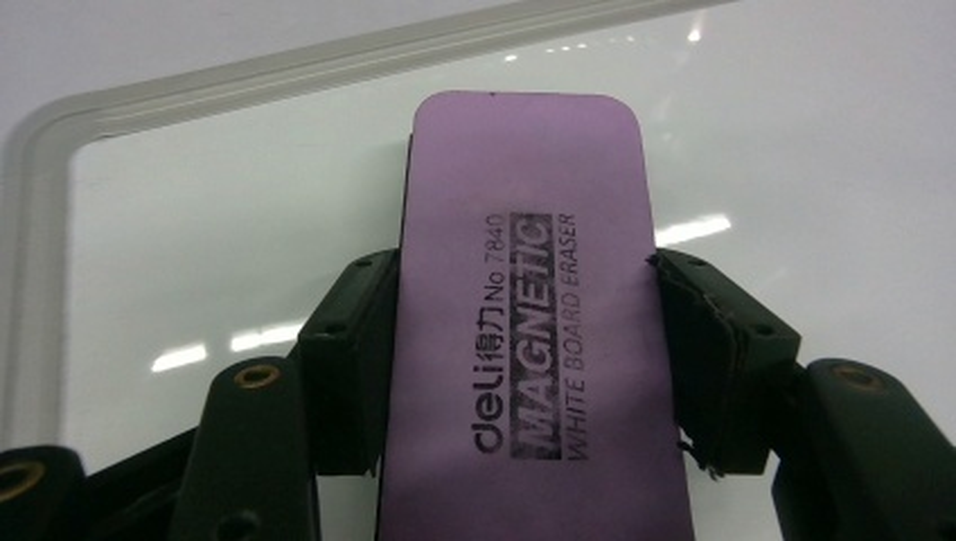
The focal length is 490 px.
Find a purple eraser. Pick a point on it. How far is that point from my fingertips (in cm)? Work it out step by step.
Where the fingertips would meet: pixel (519, 303), depth ≈ 11.4 cm
Purple eraser: pixel (533, 454), depth ≈ 7.4 cm
Ahead = object depth - fingertip depth = 7.4 - 11.4 = -4.0 cm
Right of the fingertips ≈ -0.1 cm
Down from the fingertips ≈ 2.0 cm
Total distance = sqrt(ahead^2 + right^2 + down^2) = sqrt((-4.0)^2 + (-0.1)^2 + 2.0^2) = 4.5 cm
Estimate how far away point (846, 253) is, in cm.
12.7
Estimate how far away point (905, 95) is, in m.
0.147
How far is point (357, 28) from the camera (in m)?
0.168
